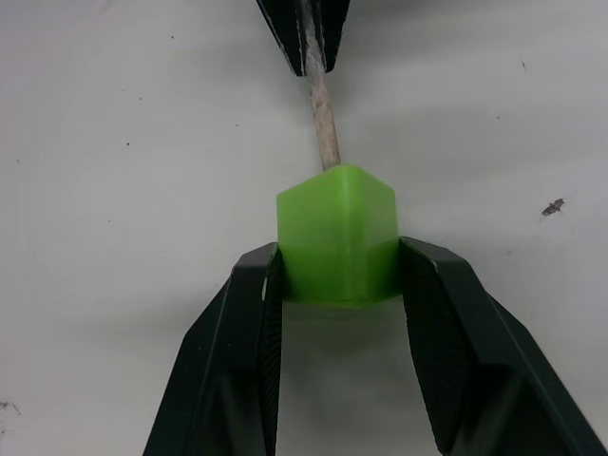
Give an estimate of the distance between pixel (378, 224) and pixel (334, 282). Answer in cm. 1.7
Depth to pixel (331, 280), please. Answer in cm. 7.9
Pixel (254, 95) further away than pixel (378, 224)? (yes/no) Yes.
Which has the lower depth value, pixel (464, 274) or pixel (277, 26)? pixel (464, 274)
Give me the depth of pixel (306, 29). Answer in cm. 9.6
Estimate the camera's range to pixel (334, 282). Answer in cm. 7.8
